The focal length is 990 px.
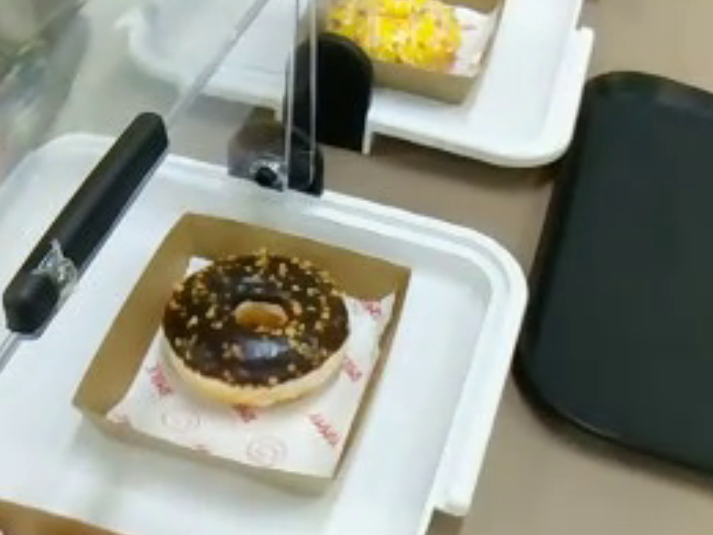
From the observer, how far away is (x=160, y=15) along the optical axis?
411 millimetres

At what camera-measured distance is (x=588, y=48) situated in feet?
2.35

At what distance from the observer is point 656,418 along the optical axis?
51.1 centimetres

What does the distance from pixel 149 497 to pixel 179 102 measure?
0.19 metres

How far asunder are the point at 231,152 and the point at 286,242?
0.08 meters

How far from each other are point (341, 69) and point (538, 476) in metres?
0.28

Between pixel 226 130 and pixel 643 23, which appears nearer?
pixel 226 130

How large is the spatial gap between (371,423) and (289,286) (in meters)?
0.08

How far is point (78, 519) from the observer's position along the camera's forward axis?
1.318ft

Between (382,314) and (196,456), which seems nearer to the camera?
(196,456)

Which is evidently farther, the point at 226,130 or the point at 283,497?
the point at 226,130

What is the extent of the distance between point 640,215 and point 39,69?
1.303ft

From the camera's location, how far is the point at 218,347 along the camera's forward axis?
1.572 feet

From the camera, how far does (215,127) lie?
637 mm

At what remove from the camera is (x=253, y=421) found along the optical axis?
479 mm

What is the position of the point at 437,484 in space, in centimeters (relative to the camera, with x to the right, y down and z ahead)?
(3.8, 9.7, 44.3)

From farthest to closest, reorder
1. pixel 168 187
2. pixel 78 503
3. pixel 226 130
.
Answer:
pixel 226 130
pixel 168 187
pixel 78 503

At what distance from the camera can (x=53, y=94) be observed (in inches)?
14.02

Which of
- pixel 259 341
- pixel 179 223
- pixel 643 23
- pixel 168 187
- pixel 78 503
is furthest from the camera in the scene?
pixel 643 23

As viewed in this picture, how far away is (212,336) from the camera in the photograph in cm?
48.3

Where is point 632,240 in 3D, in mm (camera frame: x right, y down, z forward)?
(173, -19, 608)

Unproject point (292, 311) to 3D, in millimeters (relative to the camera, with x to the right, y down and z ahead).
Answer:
(-32, 22, 502)

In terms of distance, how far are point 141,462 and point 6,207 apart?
197 mm
